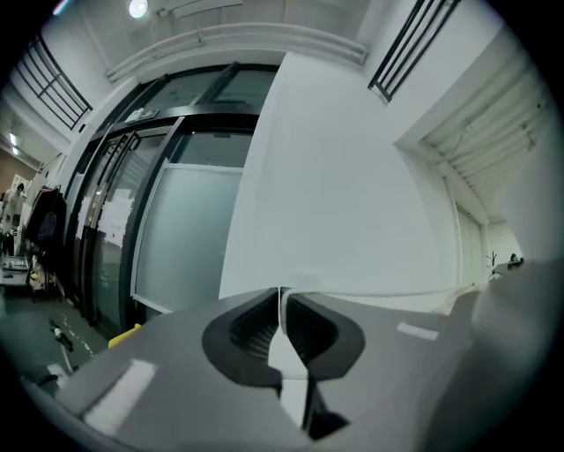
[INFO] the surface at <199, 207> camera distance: 950 mm
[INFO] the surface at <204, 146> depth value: 1179 mm
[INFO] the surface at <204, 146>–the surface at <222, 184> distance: 619 mm
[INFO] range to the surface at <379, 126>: 940 mm
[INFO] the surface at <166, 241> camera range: 871 mm
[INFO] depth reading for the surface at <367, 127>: 898 mm
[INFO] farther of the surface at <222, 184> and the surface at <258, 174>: the surface at <222, 184>
